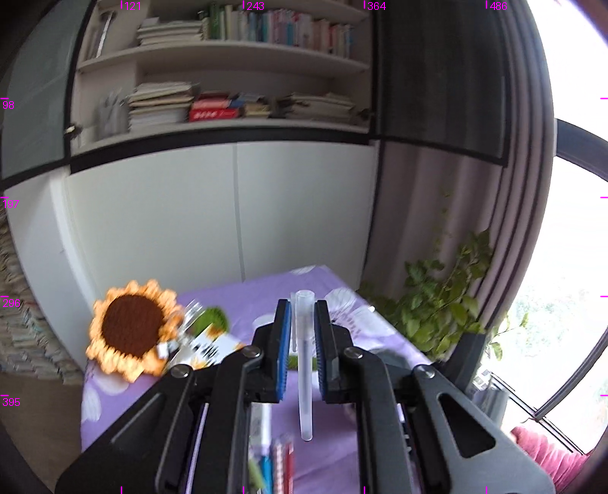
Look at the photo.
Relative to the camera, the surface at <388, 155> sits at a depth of 33.3 inches.
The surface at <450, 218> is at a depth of 25.4 inches.
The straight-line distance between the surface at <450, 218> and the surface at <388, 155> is 14.4 inches.
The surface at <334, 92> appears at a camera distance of 34.8 inches.
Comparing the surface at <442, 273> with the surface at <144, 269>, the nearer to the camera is the surface at <144, 269>.
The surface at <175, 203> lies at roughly 22.0 inches from the camera.
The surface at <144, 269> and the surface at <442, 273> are 37.0 inches apart.
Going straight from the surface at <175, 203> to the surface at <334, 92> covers 32.5 inches.
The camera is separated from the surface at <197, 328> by 13.4 inches.
